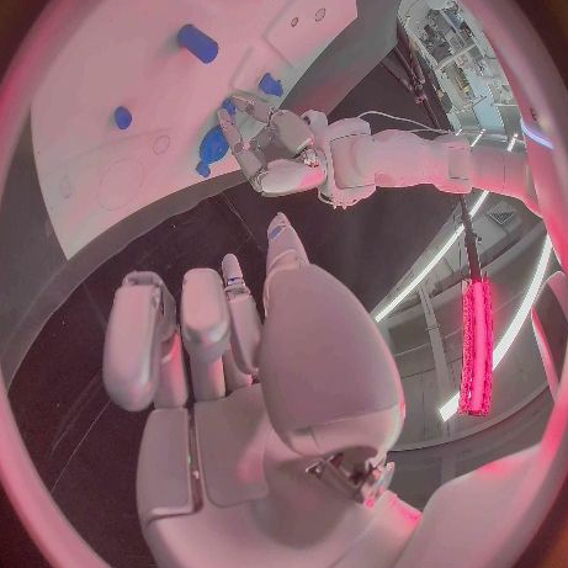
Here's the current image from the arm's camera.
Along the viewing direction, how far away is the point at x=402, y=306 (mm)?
2636 millimetres
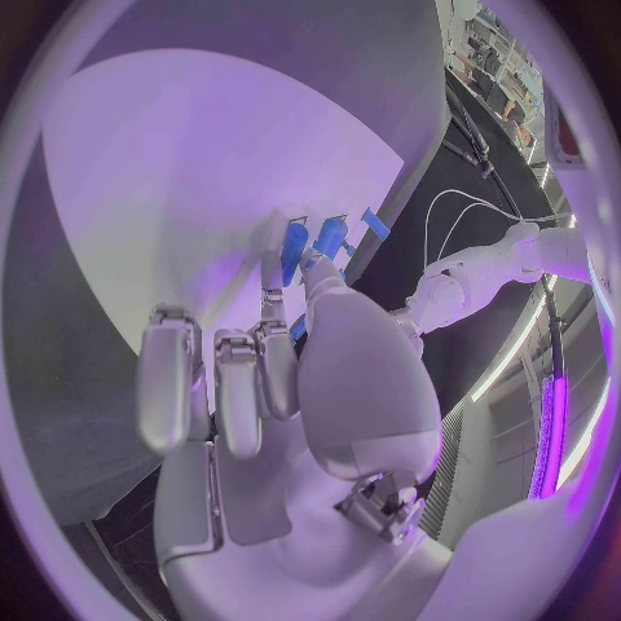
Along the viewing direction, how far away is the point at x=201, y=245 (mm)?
84 millimetres
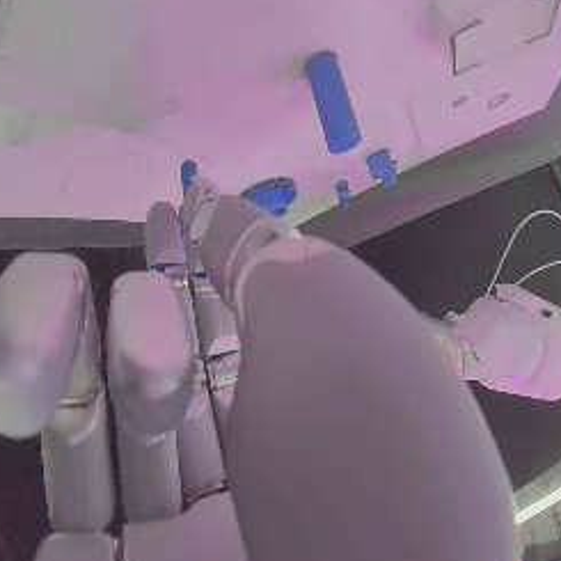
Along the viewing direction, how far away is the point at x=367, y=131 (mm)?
239 millimetres
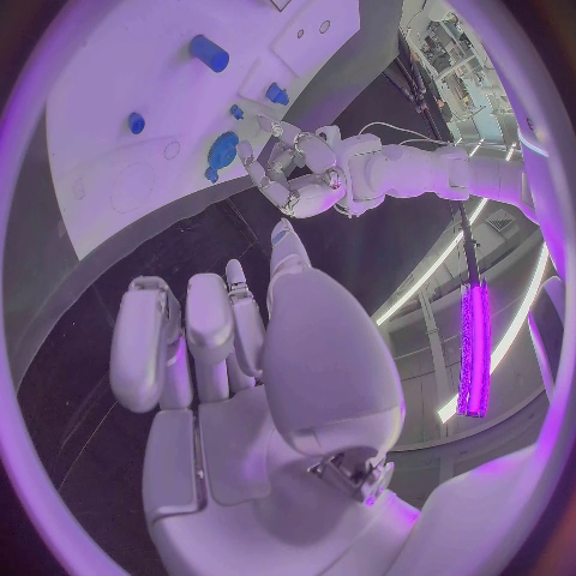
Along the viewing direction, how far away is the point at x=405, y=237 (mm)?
884 millimetres
